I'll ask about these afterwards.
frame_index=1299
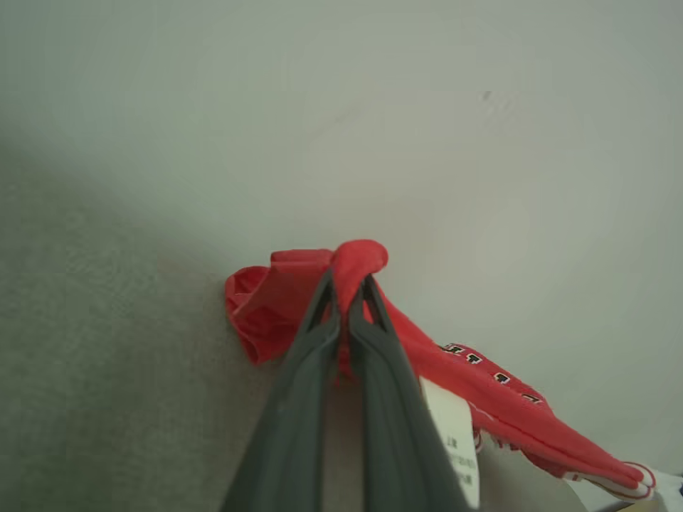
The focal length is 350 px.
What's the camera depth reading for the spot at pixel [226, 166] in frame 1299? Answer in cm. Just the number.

32.6

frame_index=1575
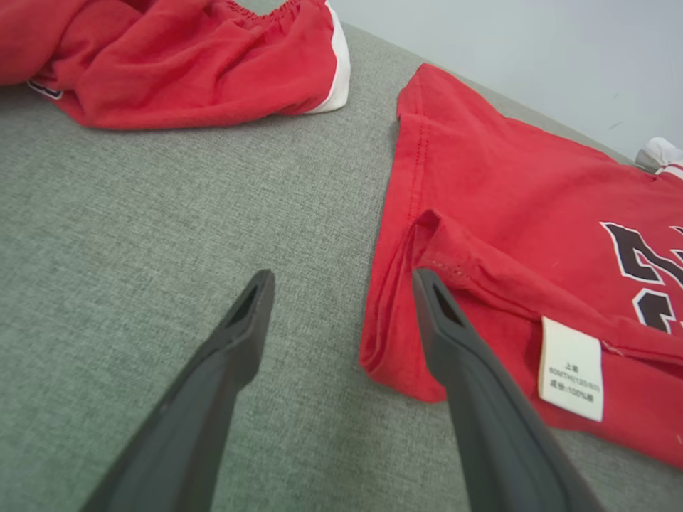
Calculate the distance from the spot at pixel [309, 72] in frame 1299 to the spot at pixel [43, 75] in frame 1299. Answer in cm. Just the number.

21.2

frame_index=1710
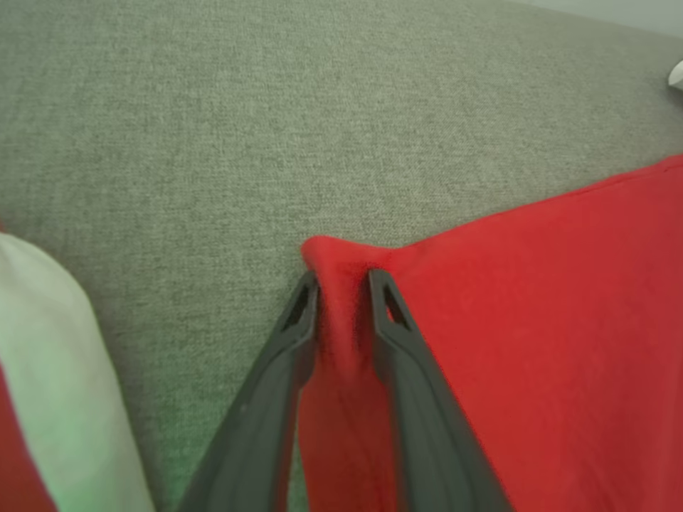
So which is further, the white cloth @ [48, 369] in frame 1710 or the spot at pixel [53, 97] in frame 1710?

spot at pixel [53, 97] in frame 1710

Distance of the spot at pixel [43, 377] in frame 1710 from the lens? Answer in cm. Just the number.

6.1

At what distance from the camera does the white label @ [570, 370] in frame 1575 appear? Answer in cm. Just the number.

12.0

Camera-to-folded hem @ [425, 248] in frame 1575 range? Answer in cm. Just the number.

12.3

